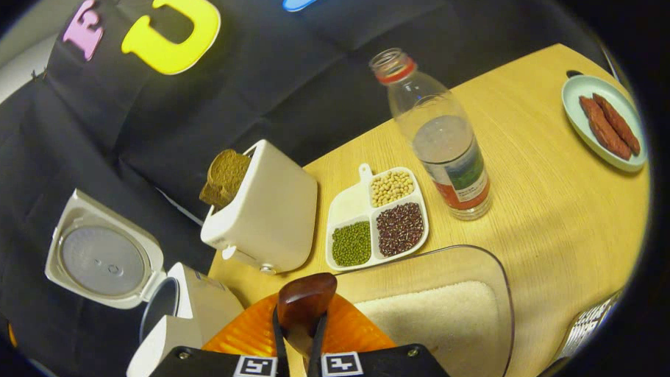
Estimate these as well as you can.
Question: What's the z-distance of the spot at pixel (464, 107) from the camera?
Answer: 15.0 in.

Question: The spot at pixel (161, 116) and the spot at pixel (223, 38): which one is nearer to the camera?
Answer: The spot at pixel (223, 38).

Question: Between the spot at pixel (412, 277) and the spot at pixel (405, 48), how much farther out is the latter?
Answer: 6.4 in.

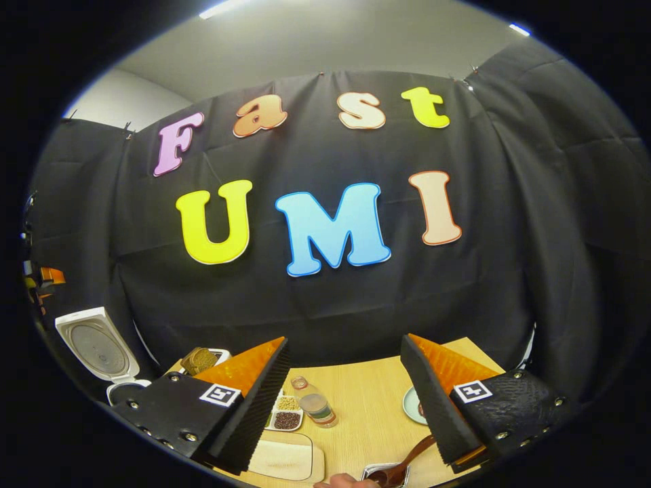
Question: What's the z-distance of the spot at pixel (336, 377) from the camera?
Answer: 21.7 in.

